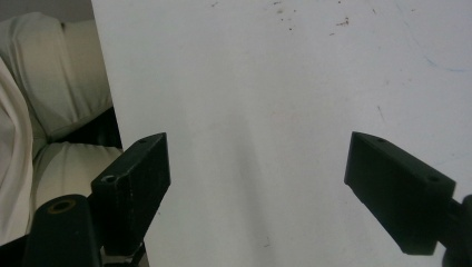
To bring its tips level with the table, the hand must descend 105 mm.
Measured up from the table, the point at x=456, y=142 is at 0 mm.
